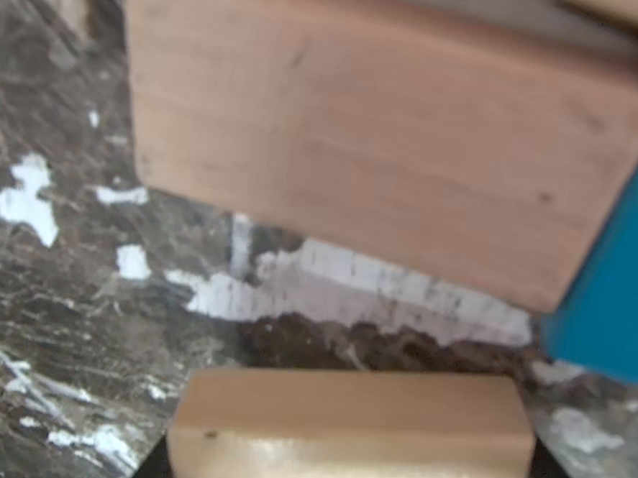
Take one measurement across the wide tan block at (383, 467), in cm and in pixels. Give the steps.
Physical size ≈ 5.9 cm
Opposite edges: (172, 462), (528, 472)
Apparent size = √((528 − 172)² + (472 − 462)²) = 356 px
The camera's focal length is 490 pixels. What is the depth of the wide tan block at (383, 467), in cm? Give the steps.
Depth = focal length × physical size / apparent size = 490 × 5.9 / 356 = 8.1 cm
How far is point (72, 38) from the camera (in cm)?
8.0
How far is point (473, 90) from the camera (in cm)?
5.2
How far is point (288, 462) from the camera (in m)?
0.079
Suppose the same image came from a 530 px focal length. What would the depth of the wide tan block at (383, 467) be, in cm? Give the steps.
Depth = focal length × physical size / apparent size = 530 × 5.9 / 356 = 8.8 cm
